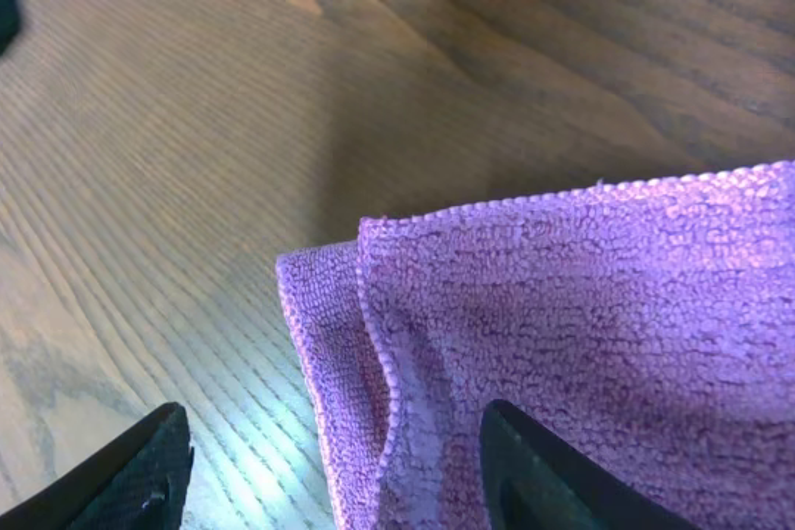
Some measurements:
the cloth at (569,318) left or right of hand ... Right
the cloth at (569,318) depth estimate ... 11.5 centimetres
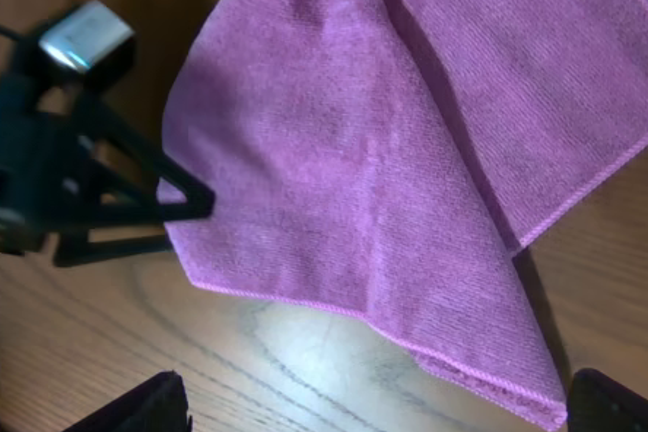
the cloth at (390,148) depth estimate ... 24.6 centimetres
